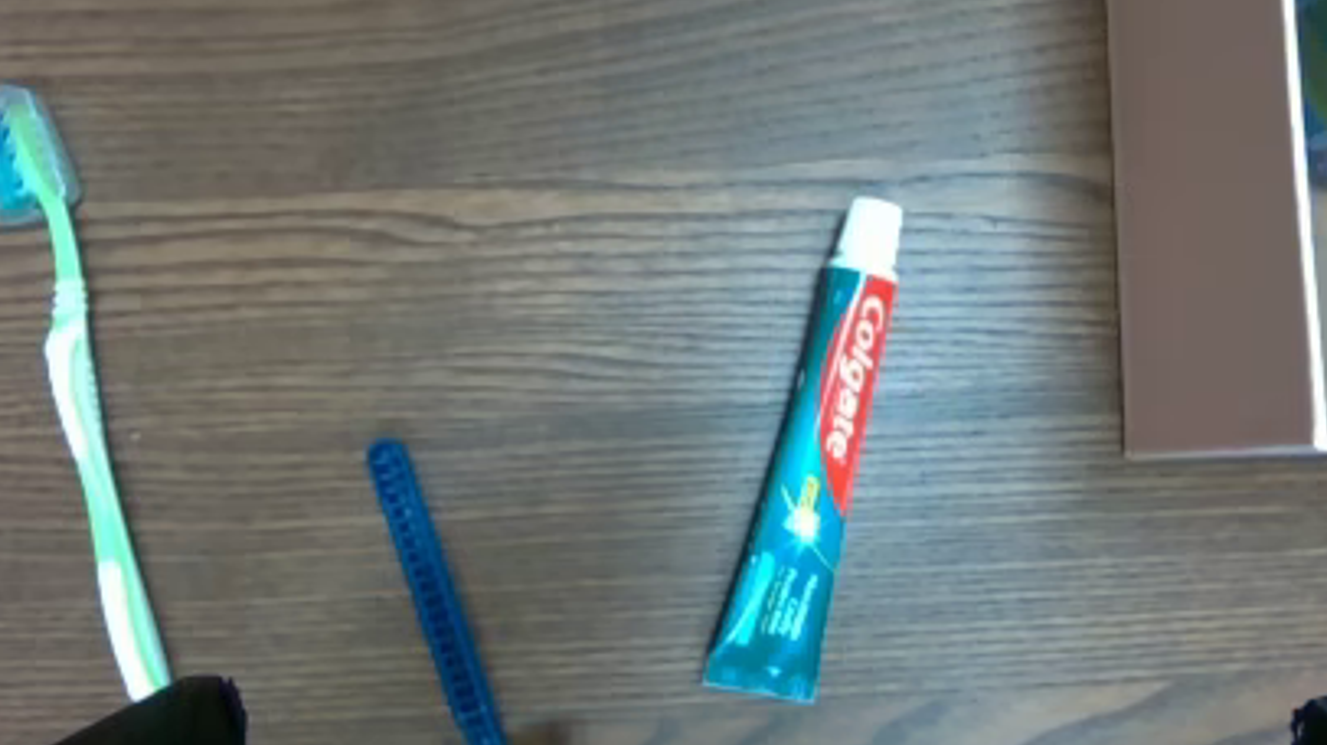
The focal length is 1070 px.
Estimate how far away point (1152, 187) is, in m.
0.31
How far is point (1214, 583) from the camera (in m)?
0.32
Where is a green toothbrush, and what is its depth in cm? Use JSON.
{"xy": [17, 161], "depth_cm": 30.1}
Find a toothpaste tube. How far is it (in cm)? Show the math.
Position in the image: (772, 635)
Edges: (758, 692), (857, 202)
Apparent span = sqrt((857 - 758)^2 + (692 - 202)^2) = 500 px
True span: about 14.3 cm
Distance = focal length * true span / apparent span = 1070 * 14.3 / 500 = 30.6 cm
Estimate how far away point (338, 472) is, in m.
0.31
